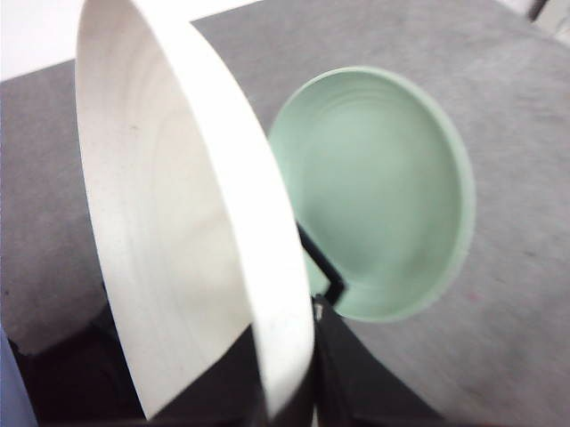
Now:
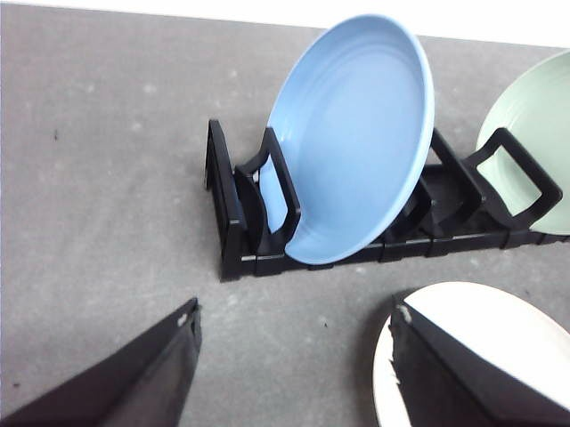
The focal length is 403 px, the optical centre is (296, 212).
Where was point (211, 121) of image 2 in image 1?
out of view
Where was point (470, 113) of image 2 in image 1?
[268, 129]
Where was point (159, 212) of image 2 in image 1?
out of view
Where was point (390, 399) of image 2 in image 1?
out of view
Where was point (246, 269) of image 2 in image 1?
out of view
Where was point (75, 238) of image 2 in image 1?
out of view
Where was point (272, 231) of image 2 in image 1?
out of view
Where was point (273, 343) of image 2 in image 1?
out of view
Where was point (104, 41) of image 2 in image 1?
out of view
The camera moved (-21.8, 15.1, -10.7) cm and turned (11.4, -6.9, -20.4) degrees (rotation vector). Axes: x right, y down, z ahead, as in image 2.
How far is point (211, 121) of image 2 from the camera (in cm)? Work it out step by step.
Match in image 1: out of view, so can't triangulate
Depth by eye ~ 35.8 cm
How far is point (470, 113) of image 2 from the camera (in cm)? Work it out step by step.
Match in image 1: (268, 129)
Lens distortion: small
With the camera's turn undone = (268, 129) rotated by (-11.4, 6.9, 20.4) degrees = (332, 213)
Shift in x = 332 - 470 = -138 px
Pixels from centre = 332 - 296 = 36 px
Depth = (focal length * move right - pixels from centre * move ahead) / shift = (403 * (-21.8) - 36 * (-10.7)) / (-138) = (-8785.4 - (-385.2)) / (-138) = -8400.2 / (-138) = 60.9 cm
